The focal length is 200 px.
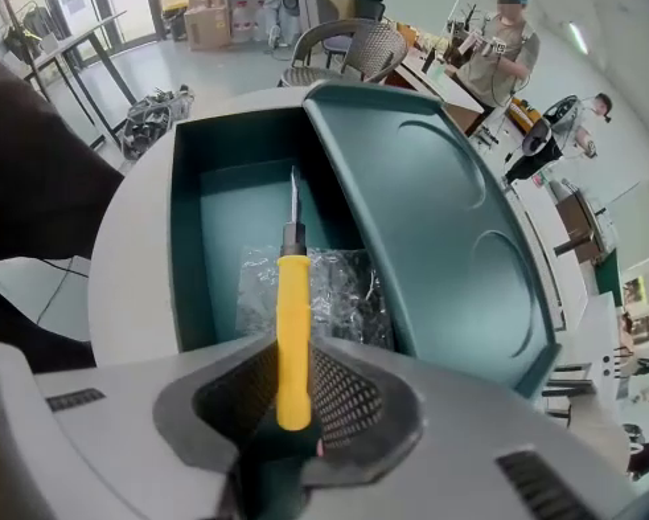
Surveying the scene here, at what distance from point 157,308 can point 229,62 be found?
8.194 feet

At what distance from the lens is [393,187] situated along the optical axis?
0.348ft

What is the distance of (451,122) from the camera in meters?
0.147

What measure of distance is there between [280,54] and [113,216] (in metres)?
2.631

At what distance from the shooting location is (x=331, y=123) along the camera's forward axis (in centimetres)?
11.0

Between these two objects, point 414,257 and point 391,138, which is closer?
point 414,257

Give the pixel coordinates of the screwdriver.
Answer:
[291, 330]

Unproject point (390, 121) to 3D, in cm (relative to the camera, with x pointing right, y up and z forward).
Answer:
(5.2, 10.2, 12.7)

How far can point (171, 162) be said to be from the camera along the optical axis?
8.6 centimetres

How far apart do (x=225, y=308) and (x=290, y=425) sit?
0.082 meters

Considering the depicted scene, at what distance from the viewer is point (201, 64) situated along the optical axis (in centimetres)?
121.9

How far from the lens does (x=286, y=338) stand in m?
0.102

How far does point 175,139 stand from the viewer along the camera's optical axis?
9.1cm

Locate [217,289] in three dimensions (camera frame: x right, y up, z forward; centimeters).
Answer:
(-7.3, -2.1, 12.5)

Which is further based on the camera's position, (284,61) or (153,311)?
(284,61)

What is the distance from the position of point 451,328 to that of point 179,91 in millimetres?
1948

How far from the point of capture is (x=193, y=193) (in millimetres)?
121

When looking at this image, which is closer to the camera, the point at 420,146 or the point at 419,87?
the point at 420,146
